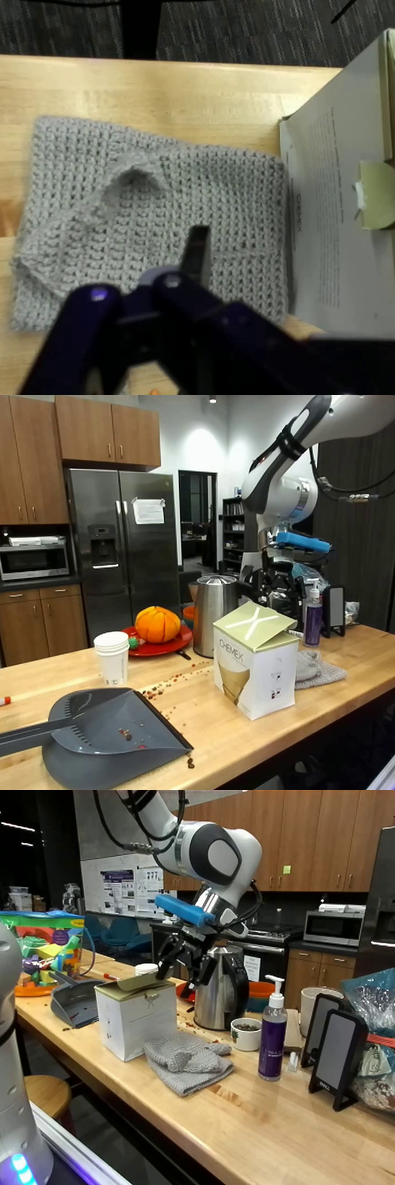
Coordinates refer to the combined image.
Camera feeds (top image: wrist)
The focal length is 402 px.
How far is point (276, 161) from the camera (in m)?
0.286
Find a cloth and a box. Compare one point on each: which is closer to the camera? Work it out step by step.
Cloth: pixel (154, 220), depth ~ 28.2 cm
Box: pixel (336, 208), depth ~ 22.8 cm
Depths: 22.8 < 28.2
Answer: box
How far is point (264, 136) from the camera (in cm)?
33.0
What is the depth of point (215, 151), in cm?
28.1
